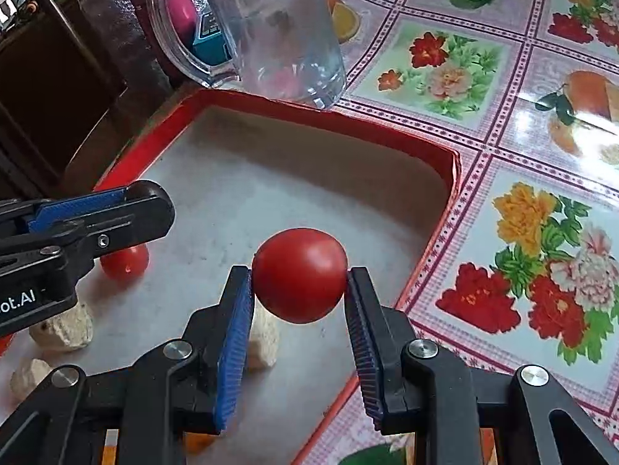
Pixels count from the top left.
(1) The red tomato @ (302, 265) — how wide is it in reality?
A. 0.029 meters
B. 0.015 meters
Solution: A.
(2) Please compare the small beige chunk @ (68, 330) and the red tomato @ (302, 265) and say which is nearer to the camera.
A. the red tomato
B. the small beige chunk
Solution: A.
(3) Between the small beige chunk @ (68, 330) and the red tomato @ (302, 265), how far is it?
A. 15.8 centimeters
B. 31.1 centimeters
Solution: A.
